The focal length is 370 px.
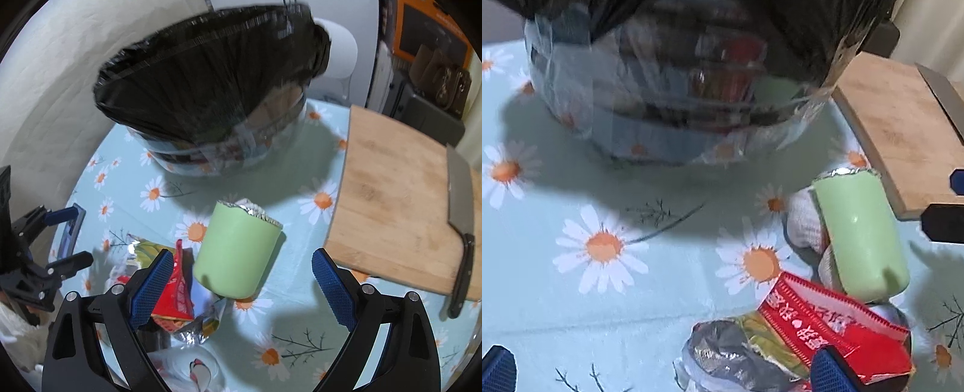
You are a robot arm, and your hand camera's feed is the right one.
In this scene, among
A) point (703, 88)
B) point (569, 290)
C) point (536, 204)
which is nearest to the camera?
point (703, 88)

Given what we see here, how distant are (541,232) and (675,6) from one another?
16.2cm

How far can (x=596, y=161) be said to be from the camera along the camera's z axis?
0.259 metres

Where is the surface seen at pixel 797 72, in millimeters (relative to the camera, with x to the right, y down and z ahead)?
(39, -63, 178)

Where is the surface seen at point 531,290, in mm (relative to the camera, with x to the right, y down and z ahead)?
(-113, 55, 192)

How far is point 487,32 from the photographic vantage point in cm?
104.2

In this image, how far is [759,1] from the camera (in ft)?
0.430

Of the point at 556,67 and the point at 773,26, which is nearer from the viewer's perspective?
the point at 773,26

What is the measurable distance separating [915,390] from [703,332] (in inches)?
7.18

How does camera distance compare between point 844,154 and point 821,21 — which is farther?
point 844,154

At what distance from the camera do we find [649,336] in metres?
0.196

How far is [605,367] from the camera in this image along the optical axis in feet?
0.587

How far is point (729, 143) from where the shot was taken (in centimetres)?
21.7

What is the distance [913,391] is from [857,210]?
14.3 centimetres

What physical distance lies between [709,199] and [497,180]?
0.156m

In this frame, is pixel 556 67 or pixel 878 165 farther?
pixel 878 165

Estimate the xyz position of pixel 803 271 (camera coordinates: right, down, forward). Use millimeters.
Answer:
(57, 51, 250)

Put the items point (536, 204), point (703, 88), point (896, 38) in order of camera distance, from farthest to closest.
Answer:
point (896, 38) > point (536, 204) > point (703, 88)

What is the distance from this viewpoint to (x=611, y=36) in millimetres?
152

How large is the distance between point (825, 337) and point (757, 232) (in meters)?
0.094

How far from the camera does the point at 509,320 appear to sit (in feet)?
0.581

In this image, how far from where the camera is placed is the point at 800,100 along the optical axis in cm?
20.4

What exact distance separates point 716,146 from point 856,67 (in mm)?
296
